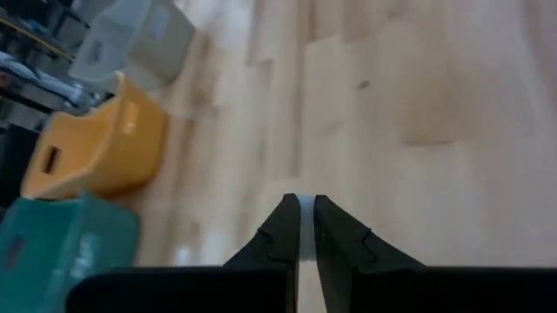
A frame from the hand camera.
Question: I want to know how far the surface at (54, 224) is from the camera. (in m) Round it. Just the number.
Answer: 0.42

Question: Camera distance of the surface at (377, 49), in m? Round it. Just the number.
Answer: 0.26

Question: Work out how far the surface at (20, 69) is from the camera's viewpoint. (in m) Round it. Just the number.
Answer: 3.09

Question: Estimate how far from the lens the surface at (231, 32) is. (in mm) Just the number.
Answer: 405

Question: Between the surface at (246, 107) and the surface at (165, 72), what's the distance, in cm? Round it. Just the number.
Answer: 18

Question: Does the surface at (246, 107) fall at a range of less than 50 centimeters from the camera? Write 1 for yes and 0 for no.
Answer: 1

